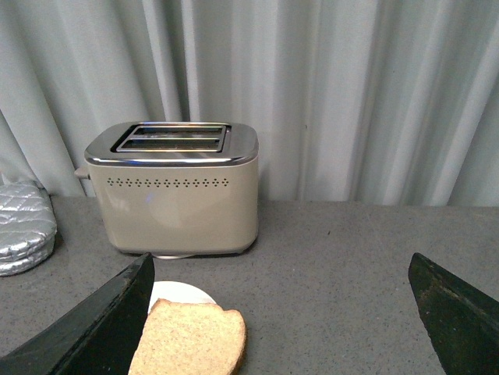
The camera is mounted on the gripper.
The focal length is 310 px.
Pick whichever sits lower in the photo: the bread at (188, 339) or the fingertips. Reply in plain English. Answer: The bread at (188, 339) is lower in the photo.
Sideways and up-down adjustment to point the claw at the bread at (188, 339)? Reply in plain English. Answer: Centering the claw on the bread at (188, 339) means moving it 79 millimetres left and 255 millimetres down.
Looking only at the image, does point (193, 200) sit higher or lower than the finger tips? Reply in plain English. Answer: Point (193, 200) is higher in the image.
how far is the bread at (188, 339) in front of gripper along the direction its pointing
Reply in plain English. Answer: To be level with the bread at (188, 339), the gripper must still advance 146 millimetres.
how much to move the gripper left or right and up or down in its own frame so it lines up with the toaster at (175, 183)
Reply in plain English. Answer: The alignment correction needed for the toaster at (175, 183) in the end effector's frame is 110 millimetres left and 134 millimetres down.
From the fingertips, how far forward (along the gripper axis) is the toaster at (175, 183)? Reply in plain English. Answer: Projected onto the approach axis, the distance from the fingertips to the toaster at (175, 183) comes to 296 millimetres.
